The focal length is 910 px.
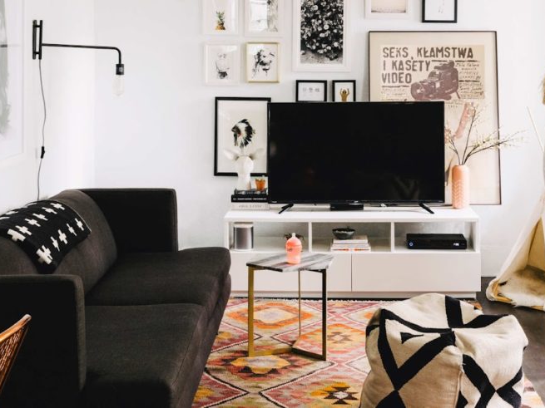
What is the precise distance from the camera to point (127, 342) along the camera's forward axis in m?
2.83

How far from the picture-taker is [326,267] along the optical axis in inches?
151

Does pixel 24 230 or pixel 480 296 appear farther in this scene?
pixel 480 296

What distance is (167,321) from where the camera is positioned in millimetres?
3094

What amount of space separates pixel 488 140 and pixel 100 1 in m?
2.55

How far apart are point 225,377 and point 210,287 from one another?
0.37 meters

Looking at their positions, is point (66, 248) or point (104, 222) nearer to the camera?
point (66, 248)

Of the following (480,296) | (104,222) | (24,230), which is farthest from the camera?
(480,296)

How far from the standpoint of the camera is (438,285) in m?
5.17

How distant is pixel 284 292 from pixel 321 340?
3.52 ft

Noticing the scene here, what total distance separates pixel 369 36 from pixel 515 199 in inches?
53.8

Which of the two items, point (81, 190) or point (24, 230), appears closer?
point (24, 230)

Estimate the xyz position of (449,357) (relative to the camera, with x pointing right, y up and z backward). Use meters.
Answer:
(0.56, -0.49, -2.90)

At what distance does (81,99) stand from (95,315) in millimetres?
2533

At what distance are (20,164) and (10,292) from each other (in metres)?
1.96

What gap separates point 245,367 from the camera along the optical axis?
3812 millimetres

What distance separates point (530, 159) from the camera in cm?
568

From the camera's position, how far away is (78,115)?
5.44 m

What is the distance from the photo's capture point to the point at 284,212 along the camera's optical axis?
5.41 metres

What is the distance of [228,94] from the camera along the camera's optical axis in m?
5.72

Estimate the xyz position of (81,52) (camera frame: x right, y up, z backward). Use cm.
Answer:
(-114, 91, -550)

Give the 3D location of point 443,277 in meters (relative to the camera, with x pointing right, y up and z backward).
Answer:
(0.97, -0.42, -5.17)

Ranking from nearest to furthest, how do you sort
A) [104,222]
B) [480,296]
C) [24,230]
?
[24,230], [104,222], [480,296]
